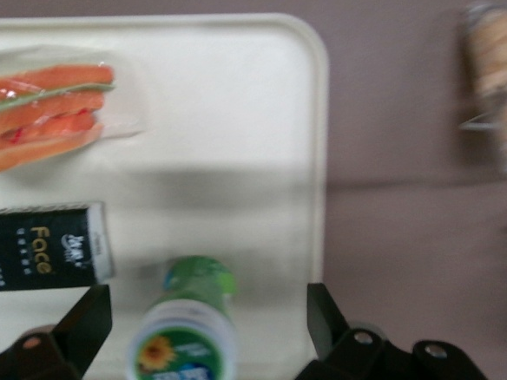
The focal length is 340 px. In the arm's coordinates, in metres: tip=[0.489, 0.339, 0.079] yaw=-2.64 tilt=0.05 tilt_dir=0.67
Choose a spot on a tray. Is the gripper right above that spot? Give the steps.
Tray: at (213, 94)
Where the gripper would land: (225, 231)
Error right in the image ~ -0.006 m
Error up in the image ~ 0.096 m
Image right, in the arm's axes = (cos(yaw), sin(yaw)) = (cos(-2.64), sin(-2.64)) = (-0.877, -0.481)
Image up, in the arm's axes = (-sin(yaw), cos(yaw)) = (0.481, -0.877)
Move = error right * image right + error up * image up = -0.006 * (-0.877, -0.481) + 0.096 * (0.481, -0.877) = (0.051, -0.081) m
Target = tip + move = (0.489, 0.339) + (0.051, -0.081) = (0.540, 0.258) m
Distance to move = sqrt(0.051**2 + (-0.081)**2) = 0.096 m
Lined up (within 0.02 m)? 0.096 >= 0.02, so no
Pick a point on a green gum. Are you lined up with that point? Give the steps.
Green gum: at (187, 332)
Where the gripper would land: (225, 231)
Error right in the image ~ -0.013 m
Error up in the image ~ -0.025 m
Image right, in the arm's axes = (cos(yaw), sin(yaw)) = (cos(-2.64), sin(-2.64)) = (-0.877, -0.481)
Image up, in the arm's axes = (-sin(yaw), cos(yaw)) = (0.481, -0.877)
Move = error right * image right + error up * image up = -0.013 * (-0.877, -0.481) + (-0.025) * (0.481, -0.877) = (-0.001, 0.028) m
Target = tip + move = (0.489, 0.339) + (-0.001, 0.028) = (0.488, 0.367) m
Distance to move = sqrt((-0.001)**2 + 0.028**2) = 0.028 m
Lined up (within 0.02 m)? 0.028 >= 0.02, so no
